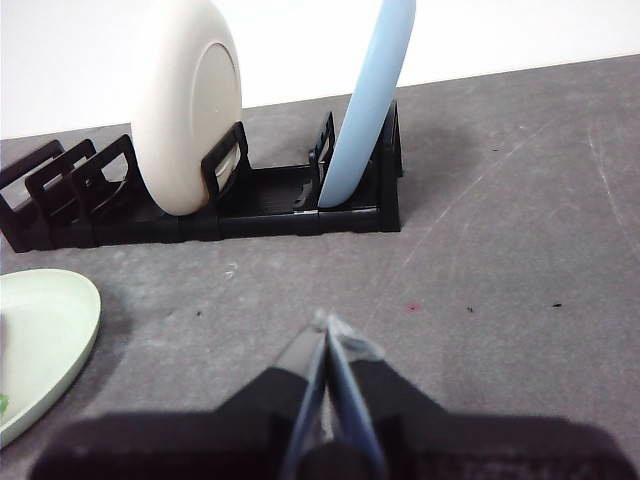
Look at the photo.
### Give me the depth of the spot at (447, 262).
34.3 centimeters

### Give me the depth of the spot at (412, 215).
40.7 centimeters

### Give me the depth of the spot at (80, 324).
34.6 centimeters

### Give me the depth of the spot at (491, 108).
58.8 centimeters

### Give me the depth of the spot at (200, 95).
38.2 centimeters

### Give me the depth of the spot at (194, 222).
42.3 centimeters

